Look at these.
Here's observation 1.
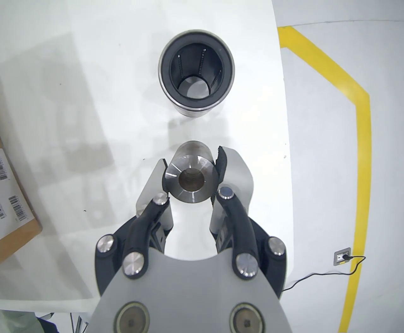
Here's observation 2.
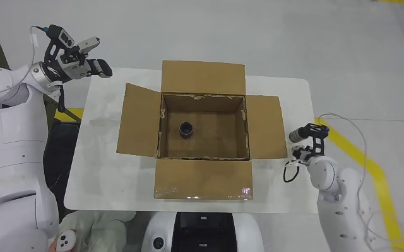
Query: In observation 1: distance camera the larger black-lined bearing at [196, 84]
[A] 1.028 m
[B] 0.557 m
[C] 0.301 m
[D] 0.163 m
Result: D
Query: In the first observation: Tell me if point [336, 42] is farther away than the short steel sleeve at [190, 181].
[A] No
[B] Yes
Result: B
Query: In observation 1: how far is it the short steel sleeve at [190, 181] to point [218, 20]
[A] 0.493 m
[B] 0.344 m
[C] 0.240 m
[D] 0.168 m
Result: D
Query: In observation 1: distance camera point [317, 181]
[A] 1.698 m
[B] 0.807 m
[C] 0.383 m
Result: B
